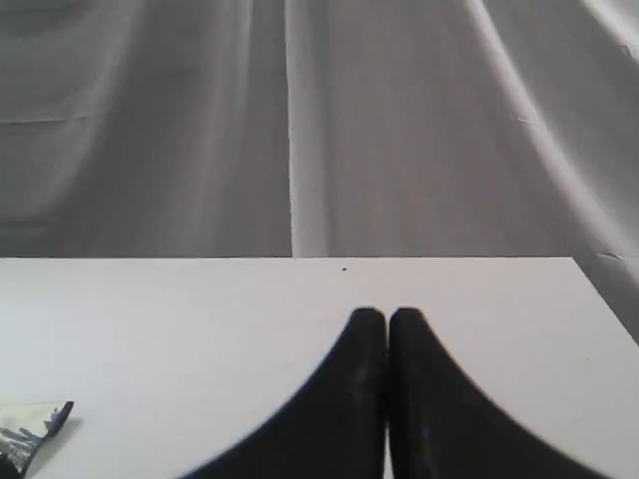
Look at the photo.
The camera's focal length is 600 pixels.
how far to the fan seen at 12,425 from gripper tips in each direction
Answer:
Should be 261 mm left, 220 mm down and 250 mm forward.
